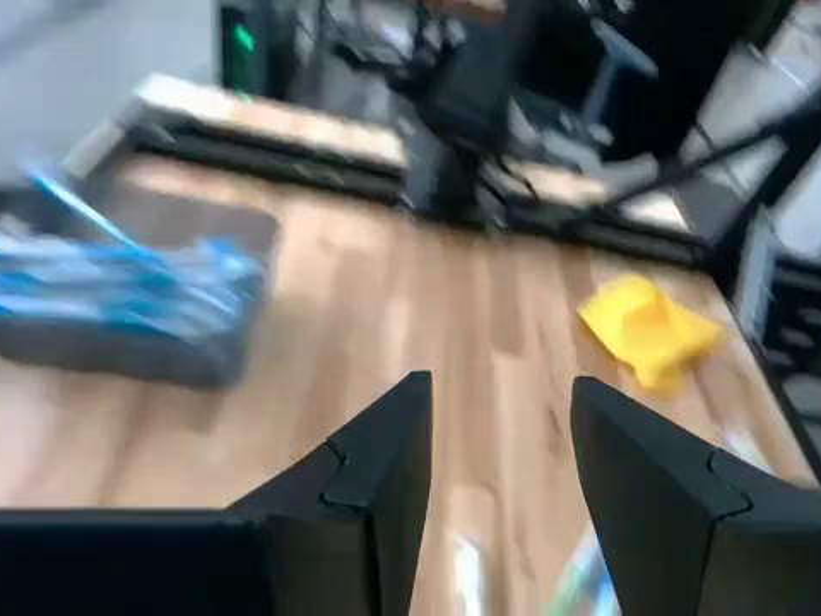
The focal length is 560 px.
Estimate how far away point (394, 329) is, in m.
0.526
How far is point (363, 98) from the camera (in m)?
2.557
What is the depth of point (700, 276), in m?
0.734
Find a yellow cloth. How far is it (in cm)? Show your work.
Position in the image: (652, 332)
Opposite edges: (610, 284), (687, 361)
Size in pixels = √((687 − 610)² + (361 − 284)²) = 109 px
Physical size ≈ 11.5 cm
Distance = focal length × physical size / size in pixels = 560 × 11.5 / 109 = 59.1 cm
